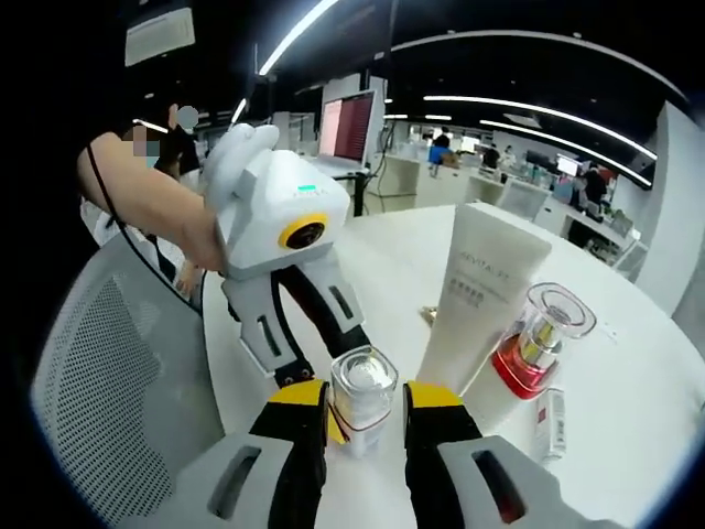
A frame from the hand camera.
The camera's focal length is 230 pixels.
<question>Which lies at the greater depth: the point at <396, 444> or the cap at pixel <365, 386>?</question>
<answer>The point at <396, 444>, it's more distant.</answer>
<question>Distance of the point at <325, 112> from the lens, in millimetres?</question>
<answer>About 708 millimetres.</answer>
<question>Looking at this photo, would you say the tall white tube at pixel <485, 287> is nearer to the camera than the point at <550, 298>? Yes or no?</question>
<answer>no</answer>
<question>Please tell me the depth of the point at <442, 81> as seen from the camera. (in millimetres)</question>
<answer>The point at <442, 81> sits about 3248 millimetres away.</answer>
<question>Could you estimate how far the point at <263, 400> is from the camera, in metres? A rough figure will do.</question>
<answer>0.19 metres from the camera.</answer>
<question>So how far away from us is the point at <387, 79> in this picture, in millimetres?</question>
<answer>Approximately 3644 millimetres.</answer>
